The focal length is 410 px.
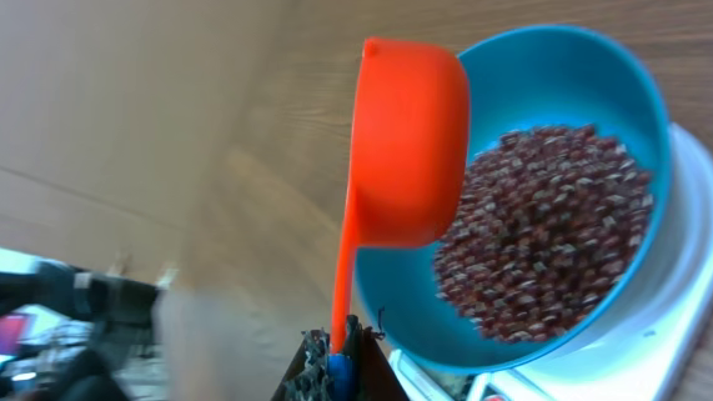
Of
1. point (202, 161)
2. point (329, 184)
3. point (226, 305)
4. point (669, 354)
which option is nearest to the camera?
point (669, 354)

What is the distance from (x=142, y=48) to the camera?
2.581 ft

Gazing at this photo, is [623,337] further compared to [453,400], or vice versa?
[453,400]

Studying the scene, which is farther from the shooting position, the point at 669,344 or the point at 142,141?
the point at 142,141

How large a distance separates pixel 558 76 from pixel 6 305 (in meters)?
0.320

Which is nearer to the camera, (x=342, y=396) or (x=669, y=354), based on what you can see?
(x=342, y=396)

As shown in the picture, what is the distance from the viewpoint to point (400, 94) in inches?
3.95

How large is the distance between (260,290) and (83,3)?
63.0 cm

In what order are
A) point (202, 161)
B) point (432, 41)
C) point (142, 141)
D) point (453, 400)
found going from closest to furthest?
point (453, 400), point (432, 41), point (142, 141), point (202, 161)

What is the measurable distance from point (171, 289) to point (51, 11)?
1.889 feet

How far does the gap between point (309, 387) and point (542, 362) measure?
0.193 metres

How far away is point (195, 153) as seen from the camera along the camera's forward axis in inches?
35.39

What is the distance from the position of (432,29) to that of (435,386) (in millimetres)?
361

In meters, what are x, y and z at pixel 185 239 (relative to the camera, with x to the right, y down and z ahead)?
(-0.395, 0.089, 0.928)

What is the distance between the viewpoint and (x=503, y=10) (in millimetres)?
371

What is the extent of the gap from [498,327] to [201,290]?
0.637 m

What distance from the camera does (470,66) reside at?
22.9 centimetres

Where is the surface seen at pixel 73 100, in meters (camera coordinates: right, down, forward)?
(-0.548, -0.193, 0.771)

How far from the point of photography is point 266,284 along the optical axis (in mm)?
542

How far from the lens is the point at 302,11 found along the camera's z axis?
33.14 inches

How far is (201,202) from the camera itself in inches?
36.58

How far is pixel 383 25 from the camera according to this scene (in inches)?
21.29

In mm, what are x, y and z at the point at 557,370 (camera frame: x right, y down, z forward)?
(104, 88, 208)
